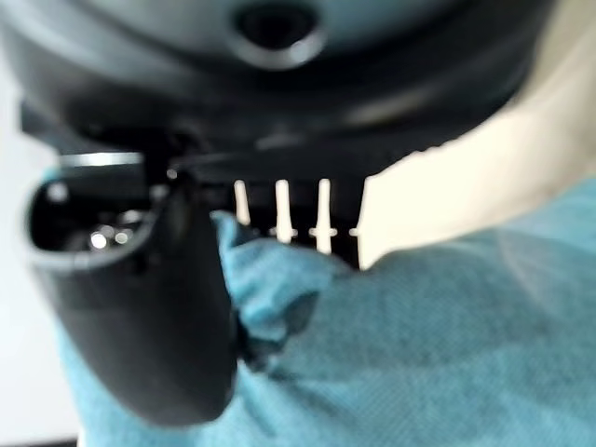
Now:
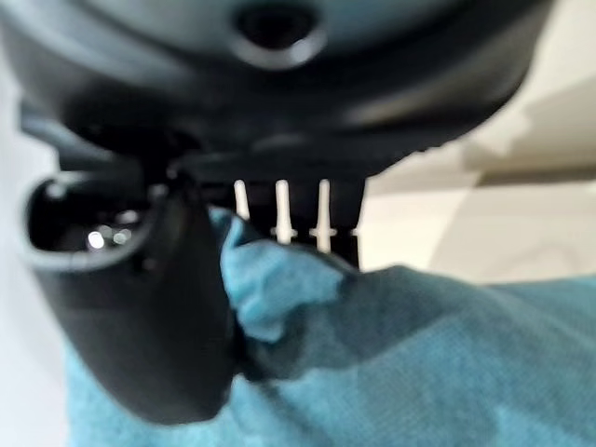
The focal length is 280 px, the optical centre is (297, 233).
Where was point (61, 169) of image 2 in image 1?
on the gripper
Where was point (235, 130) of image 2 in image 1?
on the gripper
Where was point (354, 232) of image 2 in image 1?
on the gripper
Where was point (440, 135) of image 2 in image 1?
on the gripper
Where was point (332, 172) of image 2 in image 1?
on the gripper
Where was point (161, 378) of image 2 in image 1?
on the gripper
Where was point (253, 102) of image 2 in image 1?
on the gripper
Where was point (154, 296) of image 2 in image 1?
on the gripper
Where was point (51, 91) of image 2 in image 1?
on the gripper
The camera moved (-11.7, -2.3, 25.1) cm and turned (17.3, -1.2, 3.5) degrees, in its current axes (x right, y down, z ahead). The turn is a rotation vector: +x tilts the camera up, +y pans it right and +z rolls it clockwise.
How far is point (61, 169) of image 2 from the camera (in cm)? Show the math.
Match in image 1: it moves with the camera, so can't triangulate
Depth ≈ 6.2 cm
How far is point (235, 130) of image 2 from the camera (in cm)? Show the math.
Match in image 1: it moves with the camera, so can't triangulate
Depth ≈ 5.9 cm
